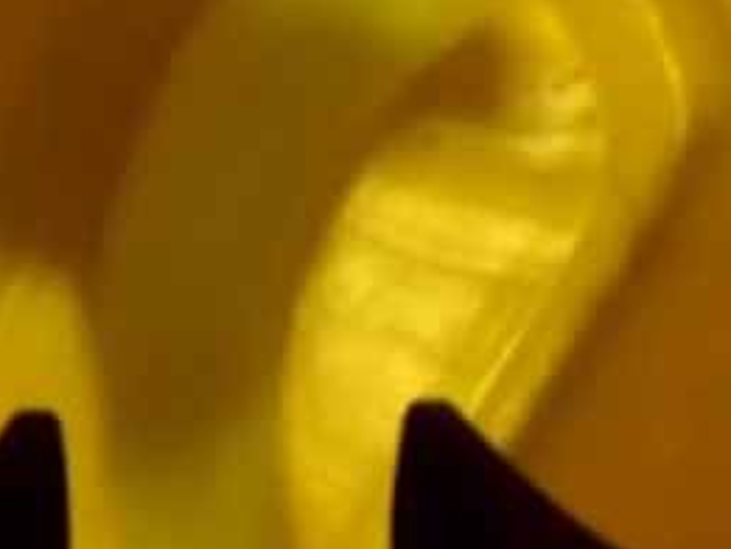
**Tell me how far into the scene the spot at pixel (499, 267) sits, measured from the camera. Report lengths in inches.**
I'd estimate 8.0 inches.

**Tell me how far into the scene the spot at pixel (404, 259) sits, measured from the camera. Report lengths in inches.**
I'd estimate 7.9 inches.

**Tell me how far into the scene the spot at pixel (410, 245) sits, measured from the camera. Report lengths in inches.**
I'd estimate 7.8 inches.

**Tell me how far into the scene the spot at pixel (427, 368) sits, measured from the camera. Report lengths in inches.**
I'd estimate 8.1 inches.

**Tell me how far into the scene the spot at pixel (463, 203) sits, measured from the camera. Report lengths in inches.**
I'd estimate 7.8 inches.

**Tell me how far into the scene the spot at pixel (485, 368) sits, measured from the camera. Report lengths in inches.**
I'd estimate 8.2 inches.

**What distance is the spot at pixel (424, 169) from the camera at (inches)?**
Around 7.8 inches.

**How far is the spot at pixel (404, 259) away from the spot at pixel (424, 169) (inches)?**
That's roughly 0.7 inches.

